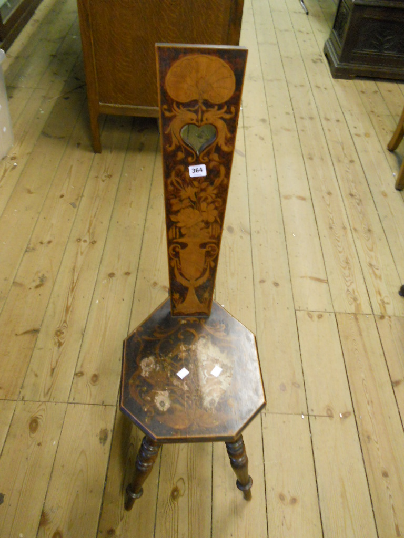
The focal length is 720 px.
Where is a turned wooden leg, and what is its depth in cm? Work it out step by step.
Position in the image: (141, 470)
Endpoints: (127, 509), (152, 440)
Size in pixels = sqrt((152 - 127)**2 + (509 - 440)**2) = 73 px
True size ~ 18.0 cm
Depth = focal length * true size / size in pixels = 720 * 18.0 / 73 = 177.5 cm
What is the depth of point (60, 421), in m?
2.00
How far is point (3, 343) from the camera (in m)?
2.16
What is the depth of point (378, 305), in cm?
238.9
